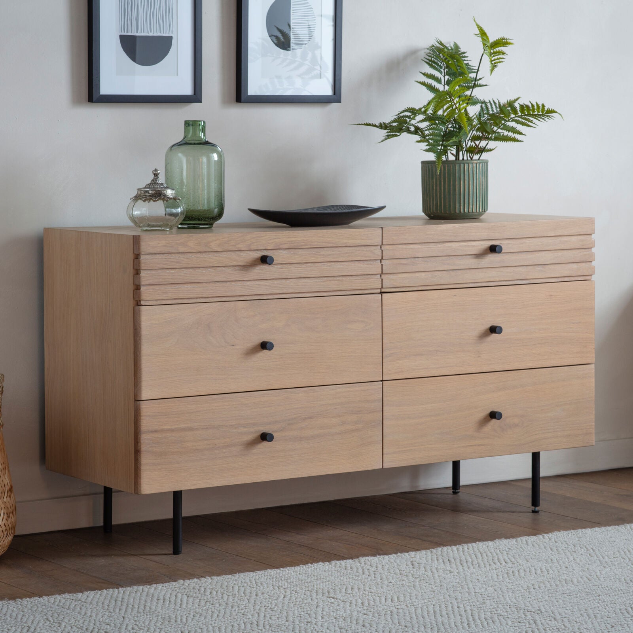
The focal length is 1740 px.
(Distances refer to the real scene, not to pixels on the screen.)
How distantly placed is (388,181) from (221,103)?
2.12ft

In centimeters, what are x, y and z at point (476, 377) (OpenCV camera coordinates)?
(42, 16, 454)

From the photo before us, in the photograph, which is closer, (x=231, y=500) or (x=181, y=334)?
(x=181, y=334)

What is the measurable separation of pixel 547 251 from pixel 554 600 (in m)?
1.22

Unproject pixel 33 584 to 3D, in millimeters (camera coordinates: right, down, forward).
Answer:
(-629, 594, 3862)

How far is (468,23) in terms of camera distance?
5.19 metres

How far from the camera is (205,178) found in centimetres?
436

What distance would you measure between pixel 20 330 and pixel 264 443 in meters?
0.72

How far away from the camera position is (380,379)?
4.37 m

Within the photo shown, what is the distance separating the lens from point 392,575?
3.94 meters

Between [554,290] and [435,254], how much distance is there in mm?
423

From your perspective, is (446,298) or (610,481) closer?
(446,298)

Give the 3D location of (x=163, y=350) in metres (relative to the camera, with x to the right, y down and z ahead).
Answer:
(-0.35, 0.08, 3.95)

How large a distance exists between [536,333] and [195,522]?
105 centimetres

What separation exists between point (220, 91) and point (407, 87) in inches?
26.0

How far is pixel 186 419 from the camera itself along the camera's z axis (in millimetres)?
4020

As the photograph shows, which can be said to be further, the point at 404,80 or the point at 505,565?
the point at 404,80

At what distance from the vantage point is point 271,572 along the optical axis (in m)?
3.96

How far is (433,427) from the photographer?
448 centimetres

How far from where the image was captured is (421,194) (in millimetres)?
4953

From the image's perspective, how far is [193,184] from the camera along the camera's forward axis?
4.35 m
